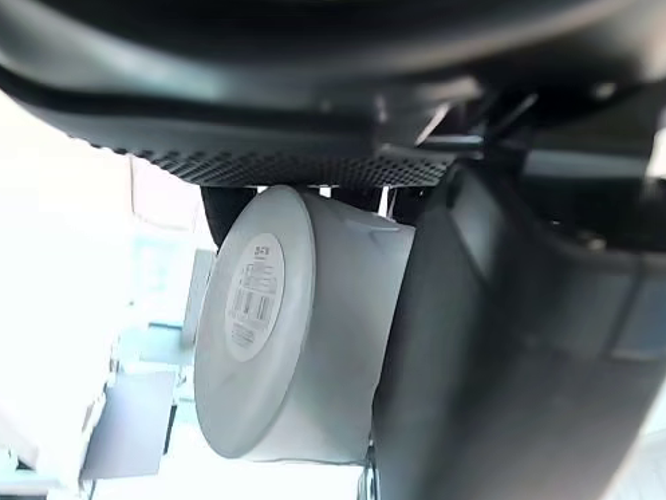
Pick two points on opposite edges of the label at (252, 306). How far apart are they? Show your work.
Real size ≈ 3.1 cm
Edge pixels: (241, 361), (267, 234)
Size in the image = √((267 - 241)² + (361 - 234)²) = 130 px
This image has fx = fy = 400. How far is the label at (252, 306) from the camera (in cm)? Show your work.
Depth = focal length × real size / size in the image = 400 × 3.1 / 130 = 9.5 cm
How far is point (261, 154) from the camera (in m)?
0.069
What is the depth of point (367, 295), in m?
0.083
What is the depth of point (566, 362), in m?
0.043
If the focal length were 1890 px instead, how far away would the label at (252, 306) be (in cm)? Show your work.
Depth = focal length × real size / size in the image = 1890 × 3.1 / 130 = 45.1 cm
